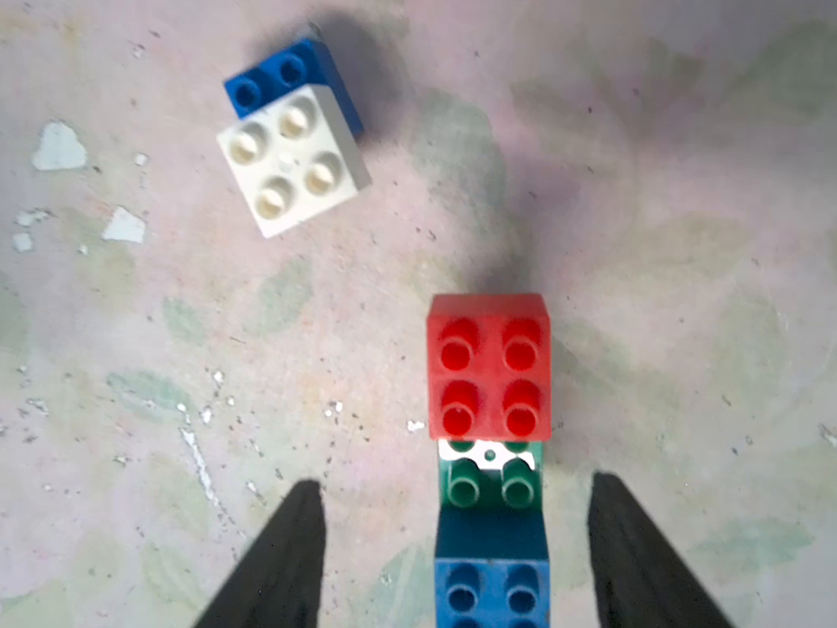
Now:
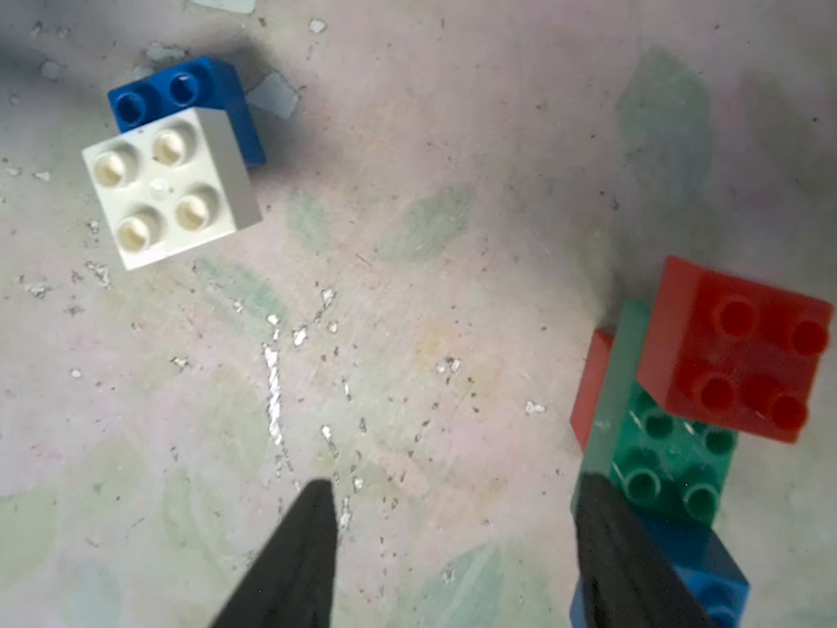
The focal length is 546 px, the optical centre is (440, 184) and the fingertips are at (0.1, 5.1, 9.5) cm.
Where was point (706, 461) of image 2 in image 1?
[517, 457]
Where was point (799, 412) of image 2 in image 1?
[529, 418]
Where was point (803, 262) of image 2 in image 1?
[615, 240]
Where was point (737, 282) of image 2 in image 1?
[455, 324]
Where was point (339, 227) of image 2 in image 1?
[209, 318]
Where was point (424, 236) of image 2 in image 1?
[281, 308]
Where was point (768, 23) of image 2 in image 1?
[522, 35]
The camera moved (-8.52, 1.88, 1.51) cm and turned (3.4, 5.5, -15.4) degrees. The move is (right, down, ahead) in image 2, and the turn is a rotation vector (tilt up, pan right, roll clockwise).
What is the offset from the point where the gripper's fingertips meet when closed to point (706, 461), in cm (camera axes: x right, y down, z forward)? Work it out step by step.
Match in image 1: (517, 457)
Lens distortion: small
Without the rotation = (517, 457) rotated by (-3.4, -5.5, 15.4) degrees = (385, 502)
Shift in x = 385 − 706 = -321 px
Pixels from centre = 385 − 440 = -55 px
Depth = (focal length × move right − pixels from centre × move ahead) ÷ shift = (546 × (-8.52) − (-55) × 1.51) ÷ (-321) = (-4651.92 − (-83.05)) ÷ (-321) = -4568.87 ÷ (-321) = 14.2 cm
Right of the camera ≈ 6.9 cm
Down from the camera ≈ 6.7 cm
From the fingertips = (right, down, depth) − fingertips = (6.9, 6.7, 14.2) − (0.1, 5.1, 9.5) = (6.8, 1.6, 4.7) cm
Between the fingers? no
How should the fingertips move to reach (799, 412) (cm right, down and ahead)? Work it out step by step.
Match in image 1: (529, 418)
Lens distortion: small
Without the rotation = (529, 418) rotated by (-3.4, -5.5, 15.4) degrees = (407, 464)
Shift in x = 407 − 799 = -392 px
Pixels from centre = 407 − 440 = -33 px
Depth = (focal length × move right − pixels from centre × move ahead) ÷ shift = (546 × (-8.52) − (-33) × 1.51) ÷ (-392) = (-4651.92 − (-49.83)) ÷ (-392) = -4602.09 ÷ (-392) = 11.7 cm
Right of the camera ≈ 7.7 cm
Down from the camera ≈ 4.5 cm
From the fingertips = (right, down, depth) − fingertips = (7.7, 4.5, 11.7) − (0.1, 5.1, 9.5) = (7.6, -0.6, 2.2) cm
Between the fingers? no
